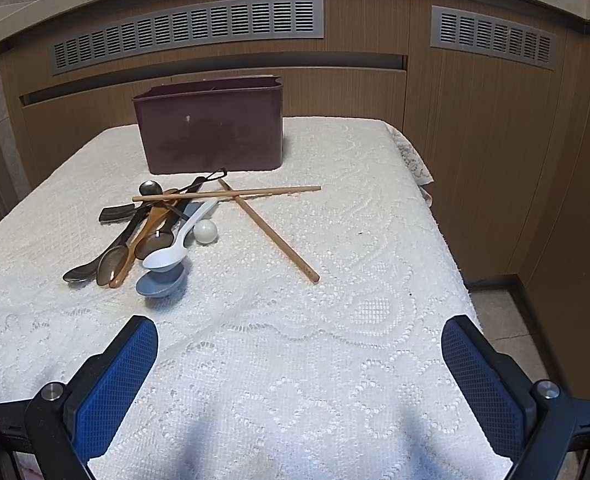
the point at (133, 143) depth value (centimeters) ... 52.3
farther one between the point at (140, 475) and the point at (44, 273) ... point at (44, 273)
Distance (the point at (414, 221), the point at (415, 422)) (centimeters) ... 20.4
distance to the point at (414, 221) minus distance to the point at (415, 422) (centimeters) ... 15.6
